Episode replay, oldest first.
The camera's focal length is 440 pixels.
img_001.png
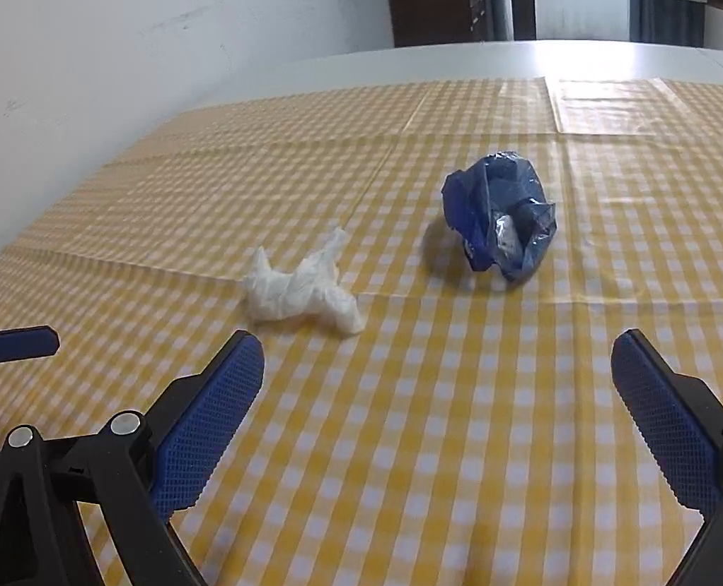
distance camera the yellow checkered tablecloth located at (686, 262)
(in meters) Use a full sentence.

The yellow checkered tablecloth located at (686, 262) sits 0.25 metres from the camera.

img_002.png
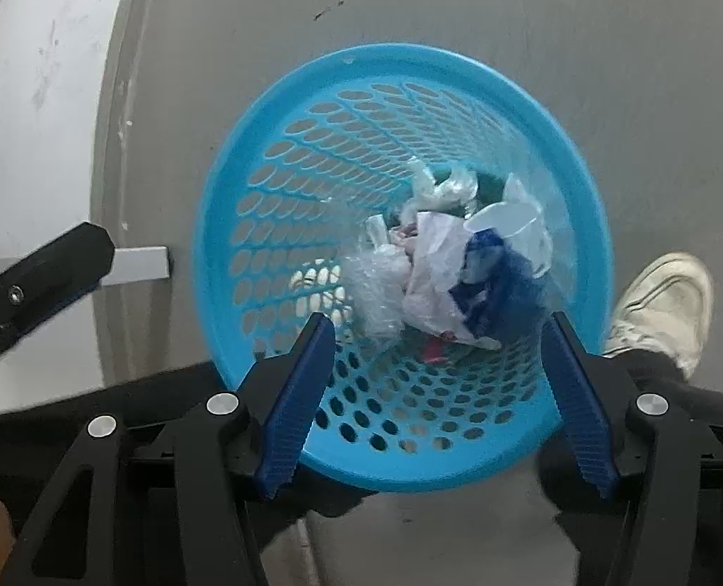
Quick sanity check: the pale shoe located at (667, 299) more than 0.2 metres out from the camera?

yes

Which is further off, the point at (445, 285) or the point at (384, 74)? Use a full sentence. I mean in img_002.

Measured from the camera, the farther of the point at (445, 285) and the point at (384, 74) is the point at (445, 285).

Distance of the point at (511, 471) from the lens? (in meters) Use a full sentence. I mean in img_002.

The point at (511, 471) appears at a camera distance of 0.48 metres.

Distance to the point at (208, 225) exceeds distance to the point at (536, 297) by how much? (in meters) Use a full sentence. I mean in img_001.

Seen from the camera, the point at (208, 225) lies further off than the point at (536, 297) by about 0.17 metres.

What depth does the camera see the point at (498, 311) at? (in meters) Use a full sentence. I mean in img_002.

Along the camera's viewing axis, the point at (498, 311) is 0.31 metres out.

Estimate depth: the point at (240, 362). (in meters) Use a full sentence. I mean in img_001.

The camera is separated from the point at (240, 362) by 0.11 metres.

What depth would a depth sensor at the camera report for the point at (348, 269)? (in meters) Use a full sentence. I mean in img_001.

Seen from the camera, the point at (348, 269) lies at a depth of 0.33 metres.

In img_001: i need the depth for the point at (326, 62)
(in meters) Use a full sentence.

From the lens, the point at (326, 62) is about 0.96 metres away.

